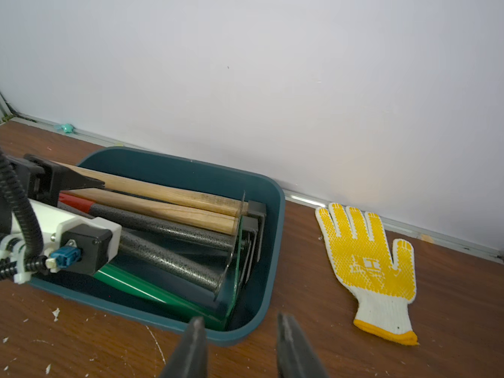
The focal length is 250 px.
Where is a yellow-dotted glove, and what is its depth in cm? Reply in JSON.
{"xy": [365, 266], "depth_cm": 38.1}
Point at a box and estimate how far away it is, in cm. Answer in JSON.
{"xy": [275, 203], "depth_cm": 39.7}
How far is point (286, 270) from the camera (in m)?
0.384
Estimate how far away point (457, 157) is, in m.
0.355
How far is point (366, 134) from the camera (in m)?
0.382
